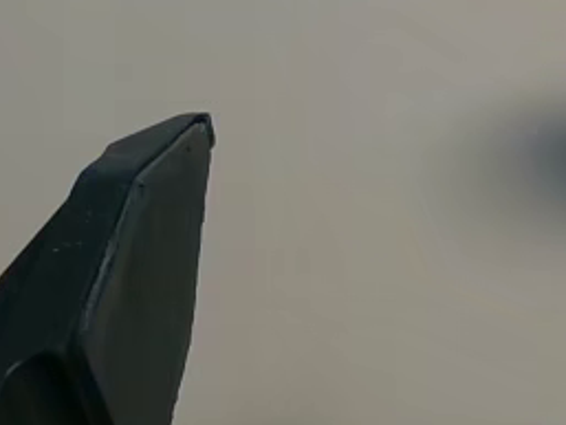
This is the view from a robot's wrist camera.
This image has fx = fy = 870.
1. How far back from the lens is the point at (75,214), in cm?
I'd estimate 9.5 cm.
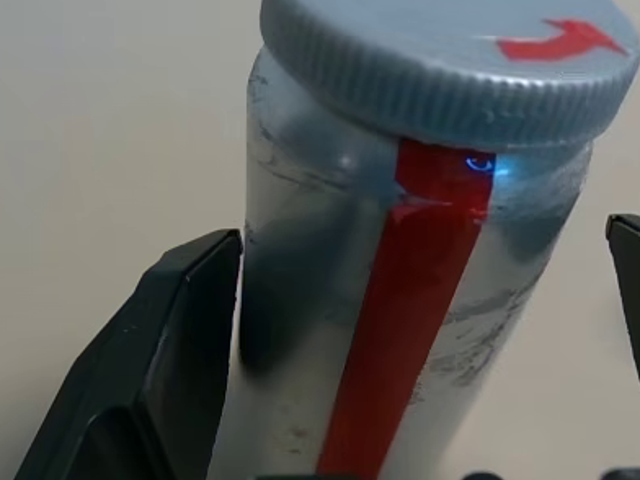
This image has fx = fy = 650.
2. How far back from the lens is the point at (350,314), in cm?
I'd estimate 8.9 cm.
